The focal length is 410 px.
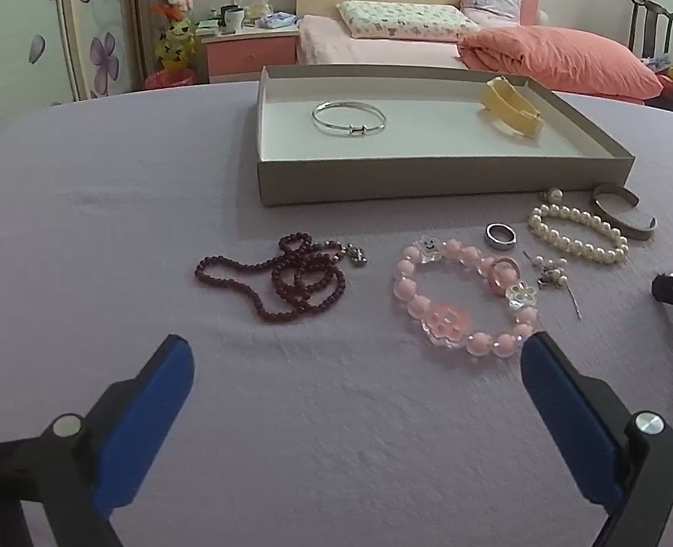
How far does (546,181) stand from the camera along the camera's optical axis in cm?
29.3

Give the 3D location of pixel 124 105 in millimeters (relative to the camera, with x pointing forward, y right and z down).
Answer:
(400, -249, -185)

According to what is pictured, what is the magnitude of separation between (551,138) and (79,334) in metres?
0.442

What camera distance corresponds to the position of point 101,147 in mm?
334

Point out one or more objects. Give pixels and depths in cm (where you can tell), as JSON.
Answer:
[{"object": "pink bracelet", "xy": [461, 302]}, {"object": "dark red bead necklace", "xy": [280, 275]}, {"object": "bed", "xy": [427, 37], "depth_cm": 164.2}]

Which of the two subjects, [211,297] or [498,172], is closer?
[211,297]

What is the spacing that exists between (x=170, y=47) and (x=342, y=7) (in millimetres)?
905

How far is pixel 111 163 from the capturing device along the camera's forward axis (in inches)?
12.31

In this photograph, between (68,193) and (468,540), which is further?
(68,193)

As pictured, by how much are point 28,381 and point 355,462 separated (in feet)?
0.561

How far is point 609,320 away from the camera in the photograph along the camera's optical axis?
0.686ft

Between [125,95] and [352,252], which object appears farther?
[125,95]

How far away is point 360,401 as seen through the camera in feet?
0.586

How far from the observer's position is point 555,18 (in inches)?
81.27

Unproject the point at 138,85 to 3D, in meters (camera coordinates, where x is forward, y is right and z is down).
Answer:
(1.870, -1.093, -0.983)

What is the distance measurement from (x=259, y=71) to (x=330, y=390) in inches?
76.30

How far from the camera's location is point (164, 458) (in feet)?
0.502

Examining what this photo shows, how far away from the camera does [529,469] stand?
0.152m
